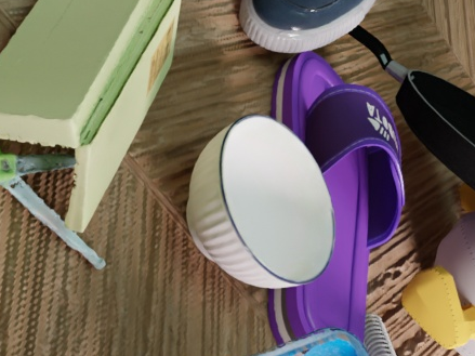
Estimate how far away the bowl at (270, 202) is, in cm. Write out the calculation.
Edge pixels: (260, 115), (260, 288)
True size: about 11.7 cm
Size in pixels = 288 - 115 = 173 px
Focal length: about 990 px
Depth = focal length * true size / size in pixels = 990 * 11.7 / 173 = 67.0 cm
